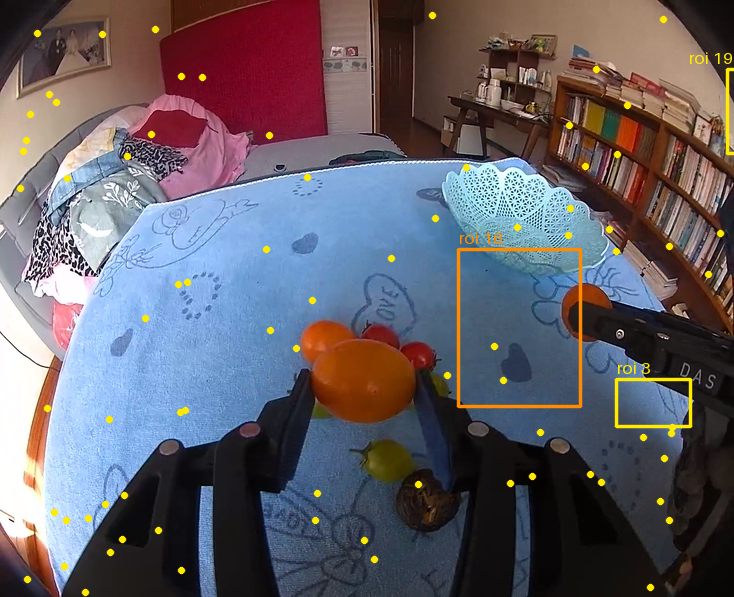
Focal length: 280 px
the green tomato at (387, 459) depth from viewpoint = 14.9 centimeters
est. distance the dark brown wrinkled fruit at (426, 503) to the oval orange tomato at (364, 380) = 9.2 centimeters
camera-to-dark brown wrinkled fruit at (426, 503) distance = 12.7 centimeters
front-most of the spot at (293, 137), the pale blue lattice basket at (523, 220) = the pale blue lattice basket at (523, 220)
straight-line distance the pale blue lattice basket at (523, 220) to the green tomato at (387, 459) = 35.8 centimeters
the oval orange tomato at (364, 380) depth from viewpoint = 10.6 centimeters
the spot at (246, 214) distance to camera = 36.1 centimeters
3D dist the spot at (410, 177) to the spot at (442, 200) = 9.6 centimeters
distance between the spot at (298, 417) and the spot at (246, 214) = 35.3 centimeters
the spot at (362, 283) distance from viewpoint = 27.5 centimeters
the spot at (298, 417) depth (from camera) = 8.3 centimeters
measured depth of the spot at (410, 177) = 44.7 centimeters
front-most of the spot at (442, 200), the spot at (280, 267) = the spot at (280, 267)
